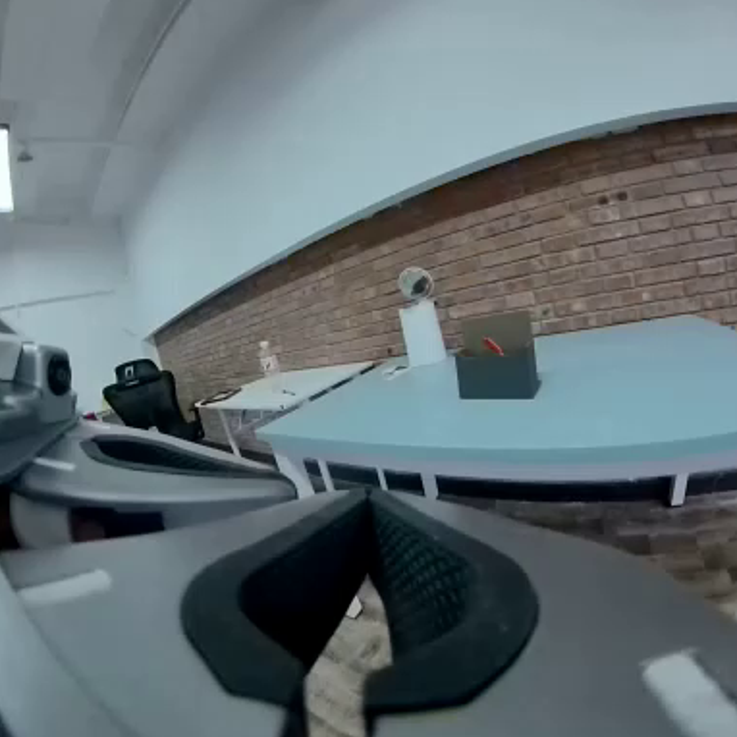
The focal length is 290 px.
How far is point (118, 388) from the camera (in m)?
1.59
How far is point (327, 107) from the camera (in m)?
1.09
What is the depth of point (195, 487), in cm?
9.1
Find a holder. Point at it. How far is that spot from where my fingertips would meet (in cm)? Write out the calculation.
Where the fingertips would meet: at (350, 489), depth: about 10.7 cm
Holder: at (498, 363), depth: about 53.0 cm
Ahead = object depth - fingertip depth = 53.0 - 10.7 = 42.3 cm
Right of the fingertips: about 25.5 cm
Down from the fingertips: about -3.2 cm
Distance = sqrt(ahead^2 + right^2 + down^2) = sqrt(42.3^2 + 25.5^2 + (-3.2)^2) = 49.5 cm
